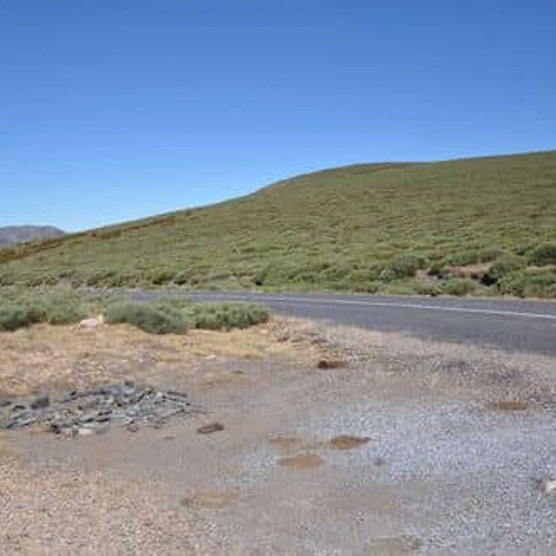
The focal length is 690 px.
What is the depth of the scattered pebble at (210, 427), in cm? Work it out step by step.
Edges: (196, 431), (223, 424)
Actual span ≈ 28.4 cm
Span in the image = √((223 − 196)² + (431 − 424)²) = 28 px
Depth = focal length × actual span ÷ span in the image = 690 × 28.4 ÷ 28 = 699.9 cm
